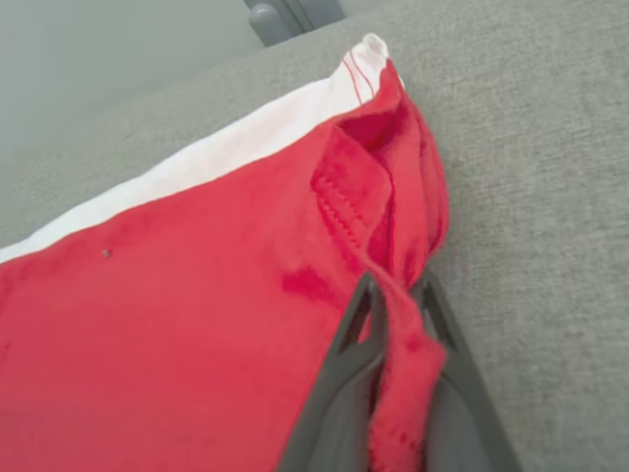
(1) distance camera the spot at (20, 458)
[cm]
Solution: 15.9
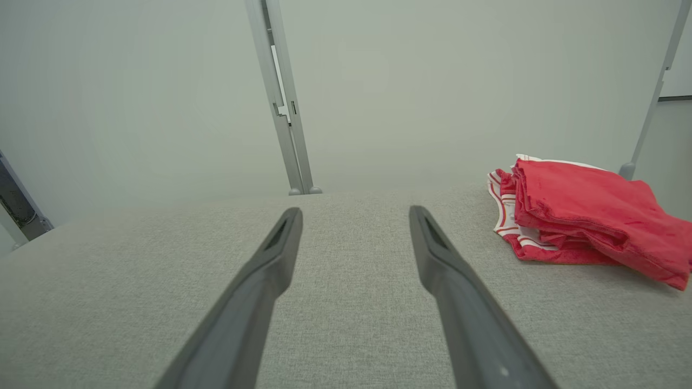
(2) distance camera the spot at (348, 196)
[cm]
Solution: 47.3
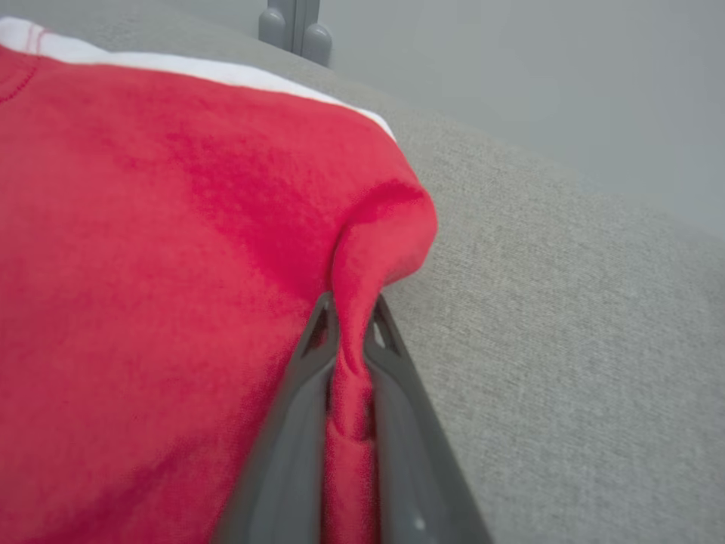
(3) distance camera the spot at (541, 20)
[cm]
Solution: 42.7
